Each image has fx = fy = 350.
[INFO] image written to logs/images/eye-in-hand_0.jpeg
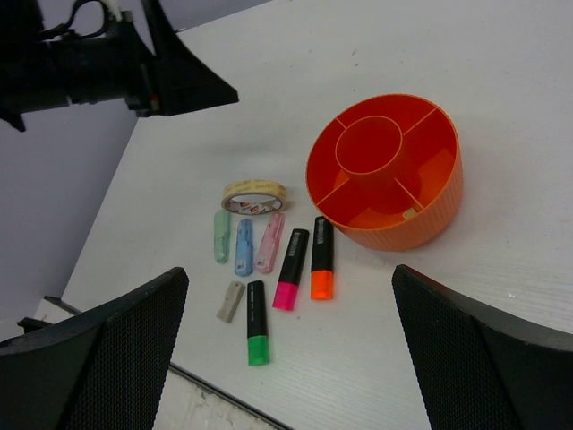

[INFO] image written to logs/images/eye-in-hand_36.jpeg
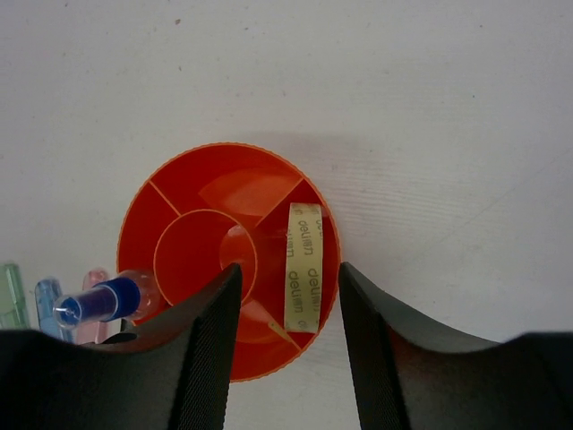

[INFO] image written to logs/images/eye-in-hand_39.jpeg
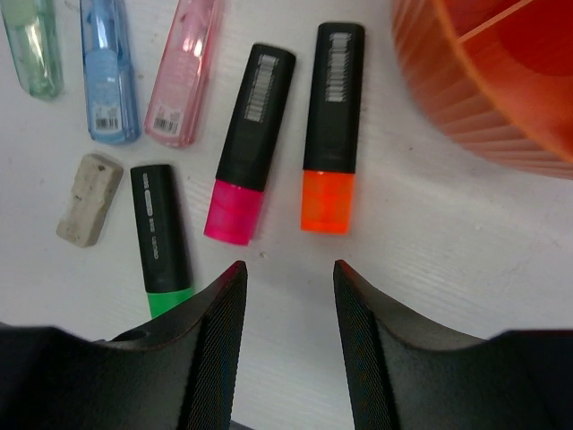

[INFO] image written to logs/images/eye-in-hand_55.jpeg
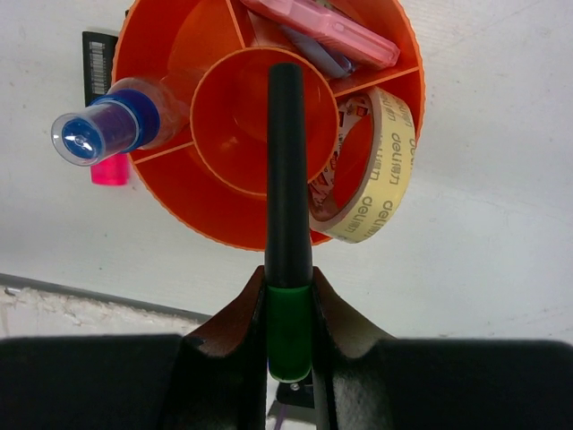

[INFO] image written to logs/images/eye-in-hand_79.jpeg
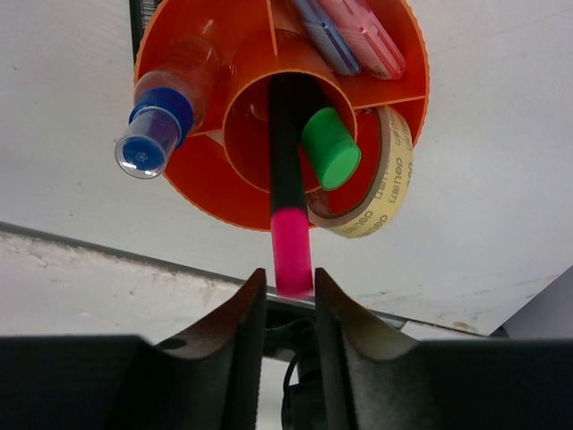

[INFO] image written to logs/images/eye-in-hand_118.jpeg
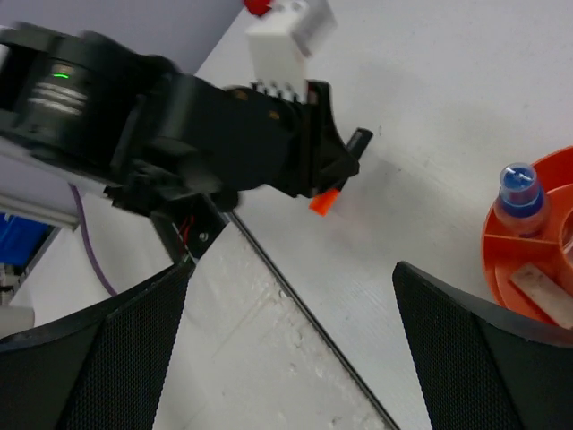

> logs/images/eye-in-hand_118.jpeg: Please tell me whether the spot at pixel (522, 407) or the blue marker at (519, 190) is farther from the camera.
The blue marker at (519, 190).
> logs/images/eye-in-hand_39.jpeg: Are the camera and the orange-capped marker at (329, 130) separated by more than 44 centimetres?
No.
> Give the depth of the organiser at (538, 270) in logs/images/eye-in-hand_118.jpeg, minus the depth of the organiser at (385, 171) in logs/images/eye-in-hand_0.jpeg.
-5.0 centimetres.
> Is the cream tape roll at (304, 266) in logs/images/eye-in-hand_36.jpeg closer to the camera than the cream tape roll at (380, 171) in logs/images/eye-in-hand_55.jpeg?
No.
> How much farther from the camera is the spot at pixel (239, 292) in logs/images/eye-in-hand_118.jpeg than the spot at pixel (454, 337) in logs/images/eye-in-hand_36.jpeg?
38.9 centimetres.
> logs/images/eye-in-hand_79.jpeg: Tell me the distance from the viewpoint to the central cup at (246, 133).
19.3 centimetres.
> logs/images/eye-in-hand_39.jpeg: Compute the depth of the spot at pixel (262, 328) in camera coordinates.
21.4 centimetres.
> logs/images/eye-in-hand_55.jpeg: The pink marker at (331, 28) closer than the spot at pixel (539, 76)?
Yes.
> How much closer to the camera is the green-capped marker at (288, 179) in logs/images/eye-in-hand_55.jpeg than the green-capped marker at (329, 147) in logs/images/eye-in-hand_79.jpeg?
4.1 centimetres.
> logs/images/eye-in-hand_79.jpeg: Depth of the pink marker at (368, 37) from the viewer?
16.8 centimetres.
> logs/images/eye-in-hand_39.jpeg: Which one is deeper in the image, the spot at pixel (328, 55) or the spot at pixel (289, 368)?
The spot at pixel (289, 368).
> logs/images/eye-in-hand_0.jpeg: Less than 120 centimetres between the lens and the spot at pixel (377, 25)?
Yes.
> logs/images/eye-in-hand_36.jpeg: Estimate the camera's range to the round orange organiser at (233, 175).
28.8 centimetres.
